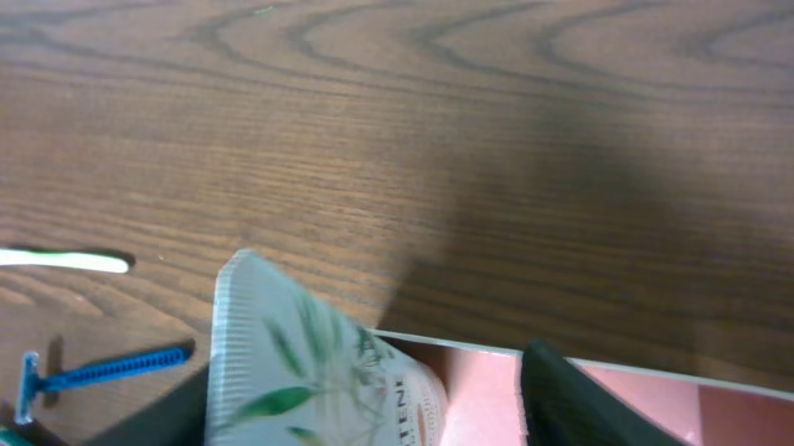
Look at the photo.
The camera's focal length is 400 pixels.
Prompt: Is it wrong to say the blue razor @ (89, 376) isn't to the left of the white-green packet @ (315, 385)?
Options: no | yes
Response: yes

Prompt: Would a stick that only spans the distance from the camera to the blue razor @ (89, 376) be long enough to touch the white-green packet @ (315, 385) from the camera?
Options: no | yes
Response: yes

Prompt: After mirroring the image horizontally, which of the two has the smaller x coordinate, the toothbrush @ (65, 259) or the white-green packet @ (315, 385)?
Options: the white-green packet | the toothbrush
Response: the white-green packet

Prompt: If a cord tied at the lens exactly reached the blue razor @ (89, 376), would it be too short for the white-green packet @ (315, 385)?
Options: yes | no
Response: no

